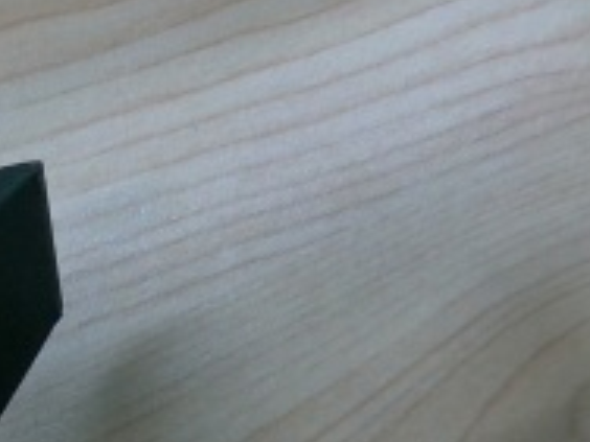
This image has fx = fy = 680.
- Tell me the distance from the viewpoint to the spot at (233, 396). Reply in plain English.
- Relative to the camera, the spot at (233, 396) sits at a depth of 98 mm.
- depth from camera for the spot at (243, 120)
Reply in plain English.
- Looking through the camera, the spot at (243, 120) is about 117 mm away.
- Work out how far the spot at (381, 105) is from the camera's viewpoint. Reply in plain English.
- From the viewpoint of this photo, the spot at (381, 105) is 118 mm away.
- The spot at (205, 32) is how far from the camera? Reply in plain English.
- From the viewpoint of this photo, the spot at (205, 32) is 125 mm away.
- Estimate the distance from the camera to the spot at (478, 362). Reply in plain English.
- The camera is separated from the spot at (478, 362) by 99 mm.
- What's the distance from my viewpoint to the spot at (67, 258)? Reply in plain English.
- Seen from the camera, the spot at (67, 258) lies at a depth of 107 mm.
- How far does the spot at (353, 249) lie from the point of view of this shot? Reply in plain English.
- The spot at (353, 249) is at a depth of 107 mm.
